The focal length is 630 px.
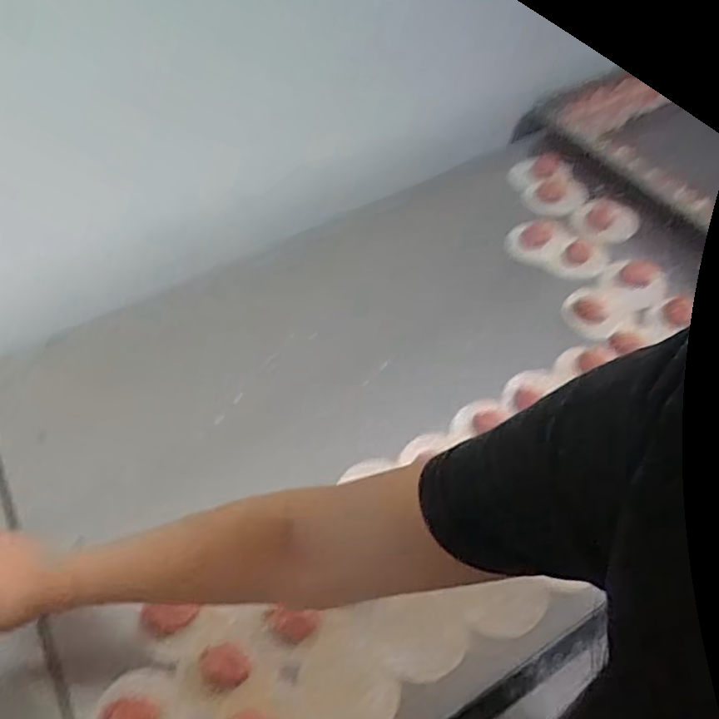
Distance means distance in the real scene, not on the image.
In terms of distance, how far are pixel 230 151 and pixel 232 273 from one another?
25.3cm

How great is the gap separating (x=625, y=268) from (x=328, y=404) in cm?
41.6

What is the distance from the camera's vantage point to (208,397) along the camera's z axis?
0.75 metres

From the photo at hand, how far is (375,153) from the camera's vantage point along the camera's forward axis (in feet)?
2.83

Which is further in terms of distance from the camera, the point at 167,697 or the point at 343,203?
the point at 343,203

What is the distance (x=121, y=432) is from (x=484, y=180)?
0.61 meters

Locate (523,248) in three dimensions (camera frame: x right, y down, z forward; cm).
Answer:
(22.0, -14.9, 85.0)

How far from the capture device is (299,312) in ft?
2.61

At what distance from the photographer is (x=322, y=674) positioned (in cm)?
54.3

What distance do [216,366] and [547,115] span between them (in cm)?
62.4

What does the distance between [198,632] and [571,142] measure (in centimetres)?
81.9

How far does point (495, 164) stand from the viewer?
0.94 meters

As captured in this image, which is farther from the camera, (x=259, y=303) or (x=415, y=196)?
(x=415, y=196)

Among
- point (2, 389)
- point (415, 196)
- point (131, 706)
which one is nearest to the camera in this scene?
point (131, 706)

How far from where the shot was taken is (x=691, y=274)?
0.79 metres

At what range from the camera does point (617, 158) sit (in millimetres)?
902

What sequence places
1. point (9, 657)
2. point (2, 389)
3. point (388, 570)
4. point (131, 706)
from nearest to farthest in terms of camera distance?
point (388, 570) → point (131, 706) → point (9, 657) → point (2, 389)

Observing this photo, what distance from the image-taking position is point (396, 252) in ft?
3.09

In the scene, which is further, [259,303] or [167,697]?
[259,303]

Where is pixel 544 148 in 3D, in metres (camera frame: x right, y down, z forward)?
(0.278, -0.317, 0.955)

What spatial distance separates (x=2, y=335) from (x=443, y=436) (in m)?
0.68

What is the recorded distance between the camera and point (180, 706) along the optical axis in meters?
0.53

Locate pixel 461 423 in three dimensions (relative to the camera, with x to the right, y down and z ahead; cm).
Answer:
(11.0, 6.9, 68.6)
